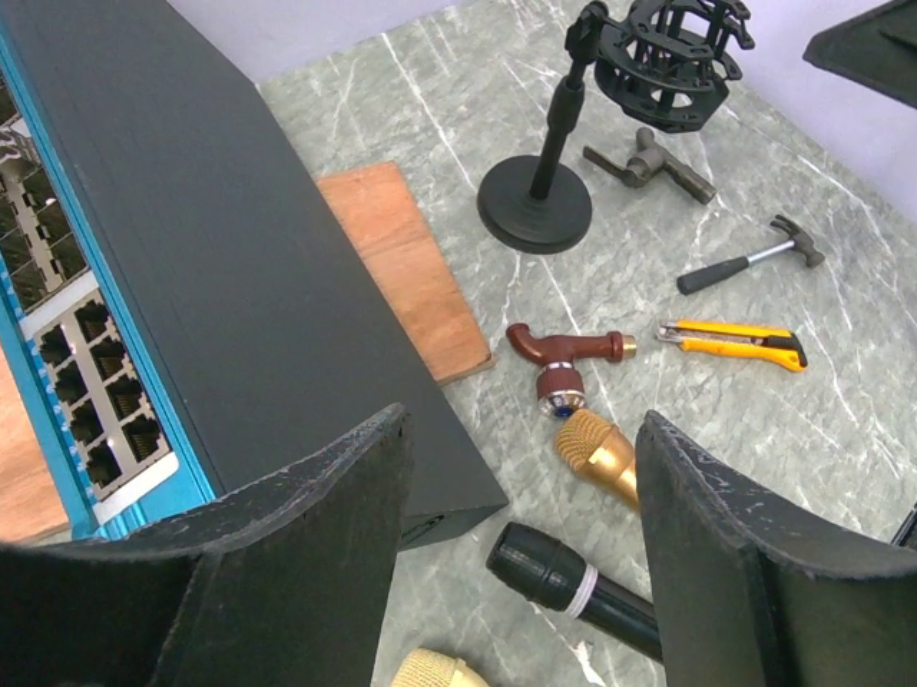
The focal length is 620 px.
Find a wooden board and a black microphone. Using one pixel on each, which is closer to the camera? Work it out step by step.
Wooden board: pixel (367, 196), depth ≈ 54.6 cm
Black microphone: pixel (540, 568), depth ≈ 40.8 cm
Depths: 40.8 < 54.6
Closer to the camera: black microphone
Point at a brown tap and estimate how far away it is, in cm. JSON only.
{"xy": [549, 351], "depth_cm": 50.7}
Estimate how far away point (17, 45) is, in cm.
21.6
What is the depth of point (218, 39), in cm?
53.9
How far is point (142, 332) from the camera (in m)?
0.176
